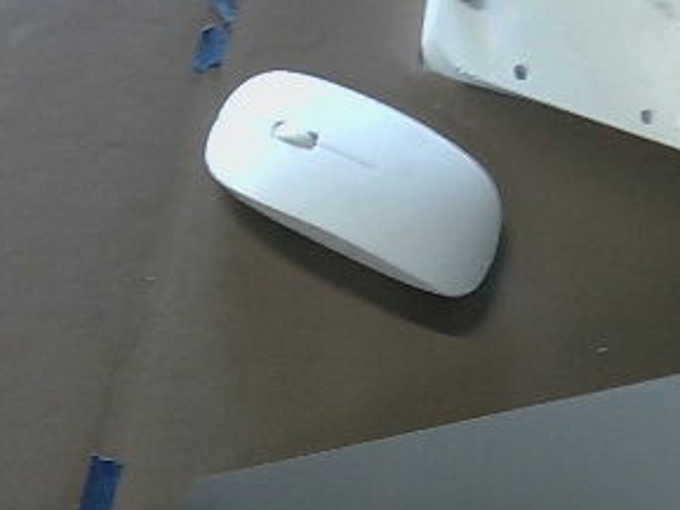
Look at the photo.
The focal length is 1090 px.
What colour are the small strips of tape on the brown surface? Blue
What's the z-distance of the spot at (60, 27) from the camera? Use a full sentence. The distance between the lens and the spot at (60, 27) is 39.2cm.
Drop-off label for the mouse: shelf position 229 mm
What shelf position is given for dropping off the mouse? 229 mm
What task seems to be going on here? No action is clearly under way, but the view is centred on a computer mouse, perhaps to pick it up.
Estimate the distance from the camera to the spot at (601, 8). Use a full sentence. The spot at (601, 8) appears at a camera distance of 46.9cm.
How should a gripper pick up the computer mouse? Grip it gently across its narrower width, on its two long sides, and avoid pressing on the scroll wheel.
